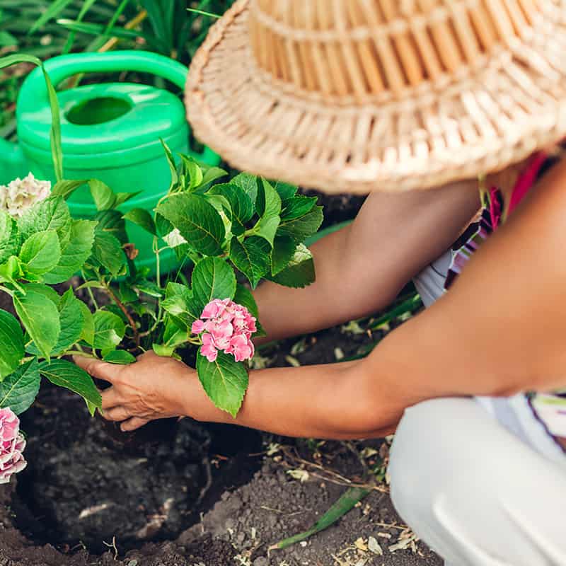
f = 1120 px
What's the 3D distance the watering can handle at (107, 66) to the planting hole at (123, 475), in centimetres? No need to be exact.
58cm

